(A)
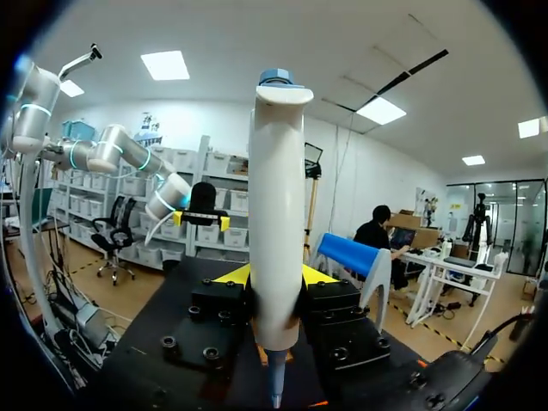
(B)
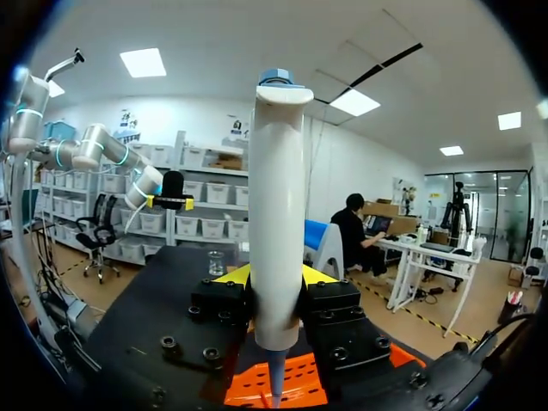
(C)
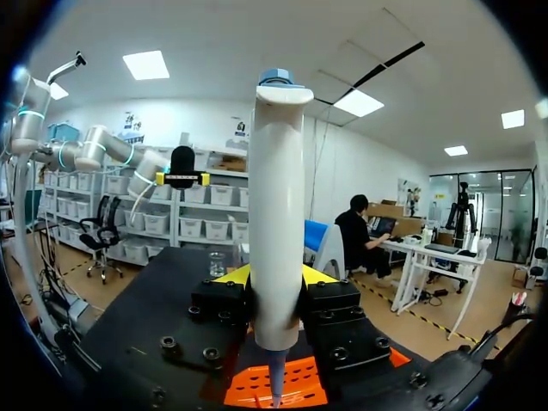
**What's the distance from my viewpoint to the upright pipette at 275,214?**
roughly 7 cm

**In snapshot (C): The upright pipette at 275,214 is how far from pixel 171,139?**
roughly 291 cm

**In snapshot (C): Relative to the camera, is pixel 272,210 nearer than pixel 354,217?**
yes

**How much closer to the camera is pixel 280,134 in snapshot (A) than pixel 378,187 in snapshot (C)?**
341 cm

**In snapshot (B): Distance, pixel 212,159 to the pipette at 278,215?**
roughly 250 cm

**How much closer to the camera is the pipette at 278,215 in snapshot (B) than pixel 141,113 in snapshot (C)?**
205 cm

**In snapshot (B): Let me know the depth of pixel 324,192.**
roughly 311 cm

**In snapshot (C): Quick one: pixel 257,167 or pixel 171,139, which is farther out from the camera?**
pixel 171,139

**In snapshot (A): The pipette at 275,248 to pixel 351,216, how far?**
roughly 319 cm

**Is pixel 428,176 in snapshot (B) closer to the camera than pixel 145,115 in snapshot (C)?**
no

